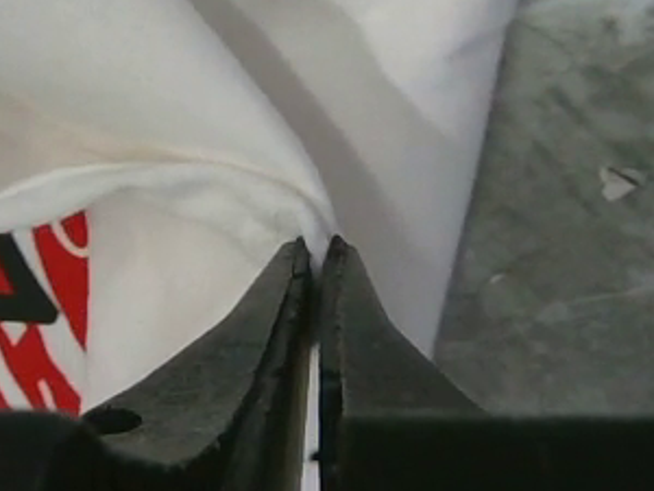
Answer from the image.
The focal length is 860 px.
the spot at pixel column 428, row 214 camera depth	8 inches
the spot at pixel column 99, row 310 distance from viewpoint	8 inches
distance camera to the spot at pixel column 378, row 90	7 inches
lens-to-spot at pixel column 469, row 317 distance	8 inches
real distance the spot at pixel column 428, row 214 to the spot at pixel column 598, row 404	3 inches
